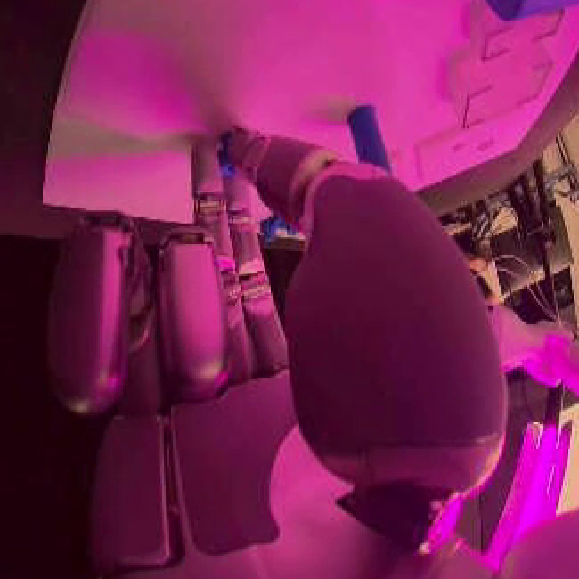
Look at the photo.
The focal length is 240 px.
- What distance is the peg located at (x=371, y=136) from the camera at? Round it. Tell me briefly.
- Along the camera's viewing axis, the peg located at (x=371, y=136) is 11 centimeters out.
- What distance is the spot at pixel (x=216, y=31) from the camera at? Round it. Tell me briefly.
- Along the camera's viewing axis, the spot at pixel (x=216, y=31) is 7 centimeters out.
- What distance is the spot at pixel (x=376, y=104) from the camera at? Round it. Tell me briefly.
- Along the camera's viewing axis, the spot at pixel (x=376, y=104) is 13 centimeters out.
